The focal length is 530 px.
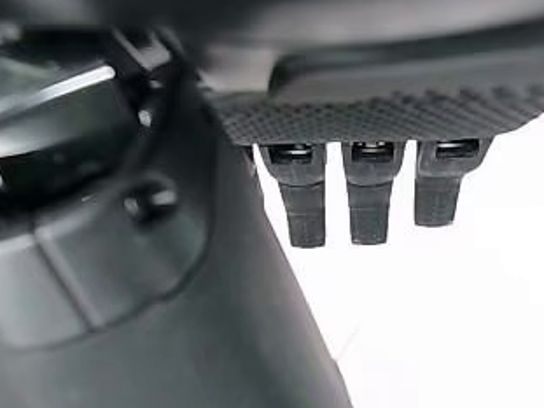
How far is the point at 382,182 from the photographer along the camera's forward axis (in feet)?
0.49

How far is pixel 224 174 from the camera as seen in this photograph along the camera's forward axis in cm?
6.2

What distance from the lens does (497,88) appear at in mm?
67

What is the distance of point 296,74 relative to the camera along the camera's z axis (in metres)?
0.06

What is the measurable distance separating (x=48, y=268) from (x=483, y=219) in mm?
492

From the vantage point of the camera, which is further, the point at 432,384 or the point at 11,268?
the point at 432,384

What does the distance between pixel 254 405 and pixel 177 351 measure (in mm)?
12

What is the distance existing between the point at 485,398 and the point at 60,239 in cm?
49.2

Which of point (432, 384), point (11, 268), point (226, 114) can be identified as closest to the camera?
point (11, 268)

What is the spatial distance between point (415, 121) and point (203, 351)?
49 millimetres

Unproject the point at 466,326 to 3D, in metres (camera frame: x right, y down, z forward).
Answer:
(0.184, 0.115, 0.479)

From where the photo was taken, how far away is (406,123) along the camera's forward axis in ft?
0.28

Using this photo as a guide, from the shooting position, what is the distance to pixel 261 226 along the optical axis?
0.212 ft

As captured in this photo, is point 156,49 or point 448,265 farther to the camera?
point 448,265

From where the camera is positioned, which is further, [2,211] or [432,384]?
[432,384]

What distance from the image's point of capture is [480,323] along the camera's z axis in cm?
47.4

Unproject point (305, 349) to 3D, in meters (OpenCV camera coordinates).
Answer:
(0.004, 0.019, 0.066)

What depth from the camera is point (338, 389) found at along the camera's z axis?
2.76 inches

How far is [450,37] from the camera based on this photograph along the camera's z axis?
0.187 feet

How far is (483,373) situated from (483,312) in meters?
0.06

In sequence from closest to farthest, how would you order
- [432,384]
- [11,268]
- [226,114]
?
1. [11,268]
2. [226,114]
3. [432,384]

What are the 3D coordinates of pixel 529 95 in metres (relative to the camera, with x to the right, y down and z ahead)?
(0.033, -0.014, 0.070)

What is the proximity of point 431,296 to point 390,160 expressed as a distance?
0.40 m
